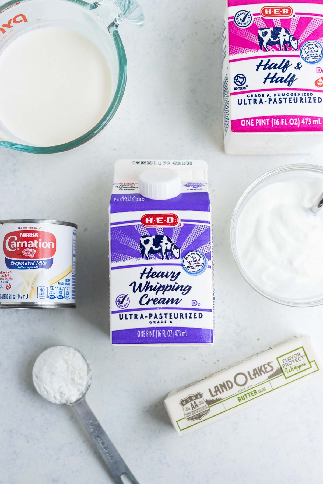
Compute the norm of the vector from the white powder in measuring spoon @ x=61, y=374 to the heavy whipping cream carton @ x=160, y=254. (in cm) About 13.4 cm
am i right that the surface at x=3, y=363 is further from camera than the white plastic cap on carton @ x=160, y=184 Yes
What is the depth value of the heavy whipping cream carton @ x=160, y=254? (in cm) About 40.9 cm
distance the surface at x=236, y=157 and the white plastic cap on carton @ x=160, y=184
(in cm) About 10.6 cm
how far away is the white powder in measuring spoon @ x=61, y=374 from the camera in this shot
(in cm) About 45.5 cm
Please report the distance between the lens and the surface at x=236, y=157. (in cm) About 48.3 cm
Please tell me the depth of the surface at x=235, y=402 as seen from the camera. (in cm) About 44.0 cm
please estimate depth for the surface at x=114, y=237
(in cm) About 41.3 cm
